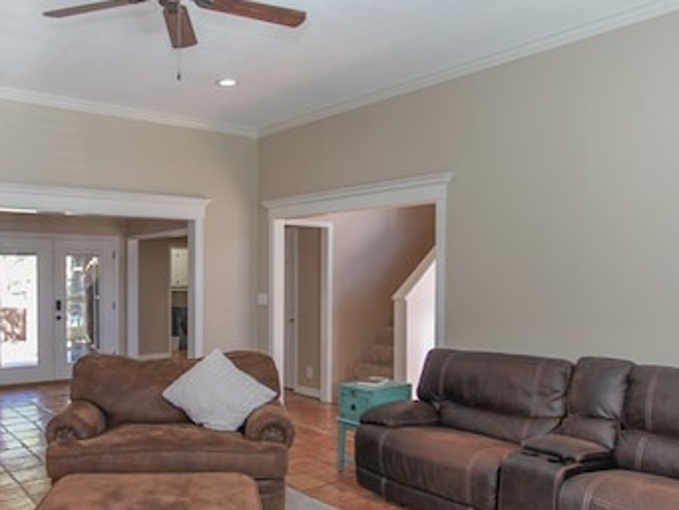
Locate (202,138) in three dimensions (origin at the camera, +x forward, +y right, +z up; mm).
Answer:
(6308, -1396, 1158)

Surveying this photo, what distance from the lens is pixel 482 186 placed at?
4.74m

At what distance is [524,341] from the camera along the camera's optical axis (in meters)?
4.47

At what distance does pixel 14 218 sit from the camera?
771 centimetres

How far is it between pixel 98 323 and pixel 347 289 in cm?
386

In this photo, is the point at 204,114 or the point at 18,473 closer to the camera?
the point at 18,473

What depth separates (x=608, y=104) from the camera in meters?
4.13

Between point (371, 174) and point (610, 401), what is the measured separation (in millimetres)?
2648

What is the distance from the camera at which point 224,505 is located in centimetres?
263

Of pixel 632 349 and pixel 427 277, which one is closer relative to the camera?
pixel 632 349

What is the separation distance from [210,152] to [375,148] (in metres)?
1.82

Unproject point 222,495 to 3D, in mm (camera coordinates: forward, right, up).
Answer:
(2741, -532, -1082)

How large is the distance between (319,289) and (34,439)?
11.8ft

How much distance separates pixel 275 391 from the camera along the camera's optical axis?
13.6 ft

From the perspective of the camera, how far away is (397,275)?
826 centimetres

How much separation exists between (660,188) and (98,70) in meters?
3.76

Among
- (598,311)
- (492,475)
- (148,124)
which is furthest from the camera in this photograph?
(148,124)

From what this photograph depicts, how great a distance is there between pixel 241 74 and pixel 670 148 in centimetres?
285

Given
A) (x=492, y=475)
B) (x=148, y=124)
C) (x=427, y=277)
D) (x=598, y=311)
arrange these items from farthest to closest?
(x=427, y=277) > (x=148, y=124) > (x=598, y=311) > (x=492, y=475)

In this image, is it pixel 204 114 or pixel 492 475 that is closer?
pixel 492 475

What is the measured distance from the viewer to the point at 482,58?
4.70 m

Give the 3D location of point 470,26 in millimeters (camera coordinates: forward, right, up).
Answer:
(4150, 764, 1374)

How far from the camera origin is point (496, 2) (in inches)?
150
